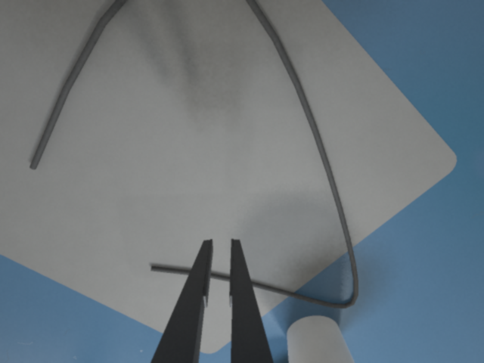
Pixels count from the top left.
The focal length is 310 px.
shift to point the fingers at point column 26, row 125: 113 mm left, 40 mm up
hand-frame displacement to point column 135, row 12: 42 mm left, 97 mm up, 58 mm forward
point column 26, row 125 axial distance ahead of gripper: 56 mm
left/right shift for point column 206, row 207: 14 mm left
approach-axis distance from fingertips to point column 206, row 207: 57 mm
